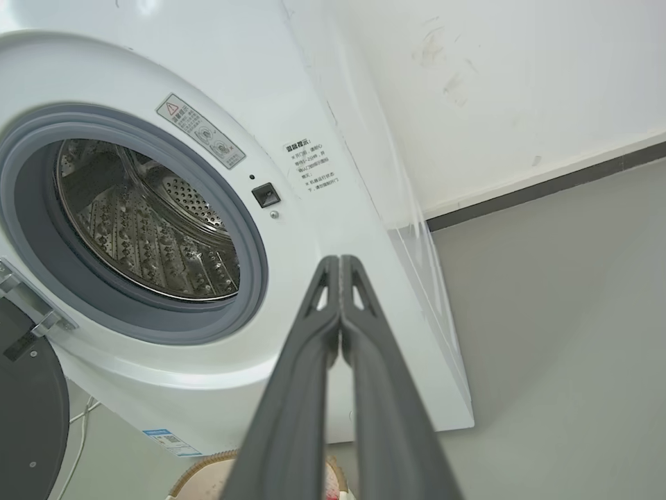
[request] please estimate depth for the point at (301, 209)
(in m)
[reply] approx. 0.325m
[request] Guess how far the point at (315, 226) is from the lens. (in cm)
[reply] approx. 33.1cm
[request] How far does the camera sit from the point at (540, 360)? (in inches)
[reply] approx. 22.6in
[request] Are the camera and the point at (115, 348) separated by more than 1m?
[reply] no
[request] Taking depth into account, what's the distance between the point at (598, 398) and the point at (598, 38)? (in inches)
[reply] approx. 27.7in
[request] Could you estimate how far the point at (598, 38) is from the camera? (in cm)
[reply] approx. 67.6cm
